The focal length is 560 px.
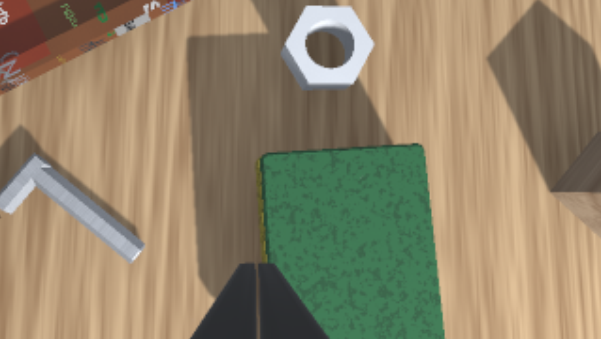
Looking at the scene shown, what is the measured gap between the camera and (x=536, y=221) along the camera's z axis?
256 millimetres

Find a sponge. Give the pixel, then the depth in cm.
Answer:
[362,264], 21.2 cm

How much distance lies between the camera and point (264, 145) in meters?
0.239

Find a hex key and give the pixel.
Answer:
(68, 202)

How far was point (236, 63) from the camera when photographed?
0.783ft

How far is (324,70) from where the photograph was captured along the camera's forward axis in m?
0.227

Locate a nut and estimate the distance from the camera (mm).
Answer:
(340,29), 235 mm

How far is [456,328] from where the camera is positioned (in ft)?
0.818

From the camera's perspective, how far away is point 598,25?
265 mm

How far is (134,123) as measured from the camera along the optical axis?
0.231 metres
